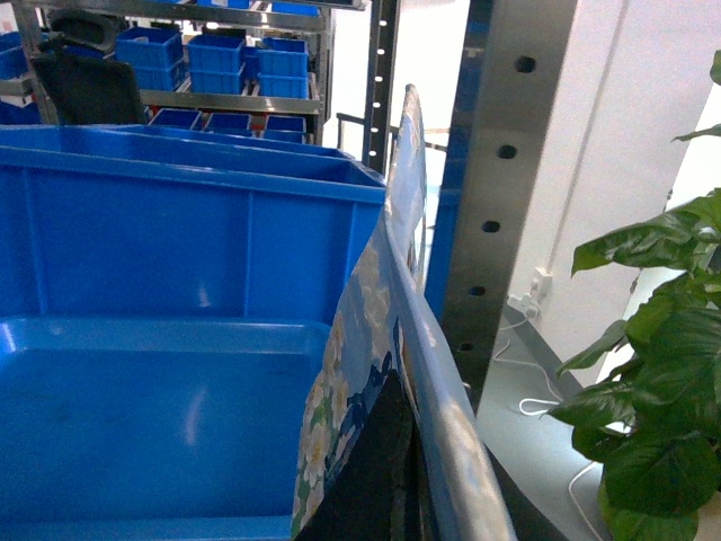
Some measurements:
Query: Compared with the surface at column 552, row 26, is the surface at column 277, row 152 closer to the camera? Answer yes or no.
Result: No.
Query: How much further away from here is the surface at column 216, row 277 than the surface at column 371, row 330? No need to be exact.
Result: 32 centimetres.
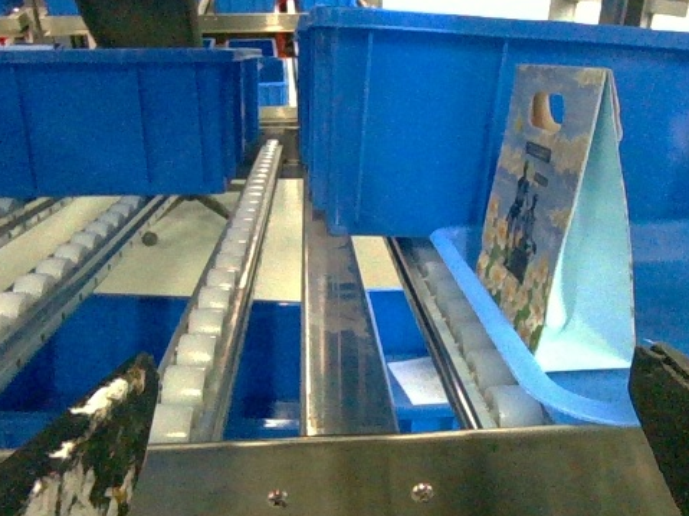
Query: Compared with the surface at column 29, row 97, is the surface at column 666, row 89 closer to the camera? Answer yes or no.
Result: Yes.
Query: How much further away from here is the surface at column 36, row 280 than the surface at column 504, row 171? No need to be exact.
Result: 8 centimetres.
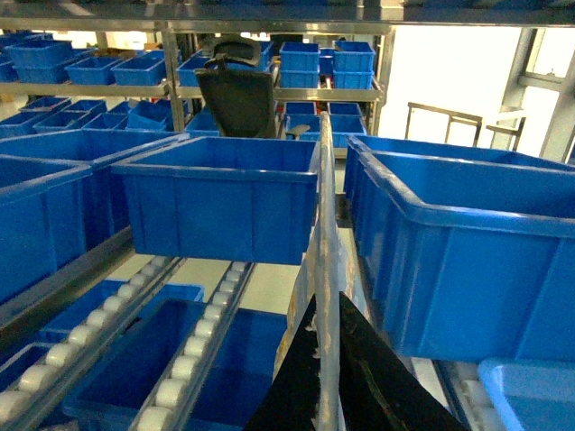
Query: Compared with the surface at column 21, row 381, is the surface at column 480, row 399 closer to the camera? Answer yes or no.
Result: Yes.
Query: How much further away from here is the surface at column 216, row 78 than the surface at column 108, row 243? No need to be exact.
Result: 117 centimetres.
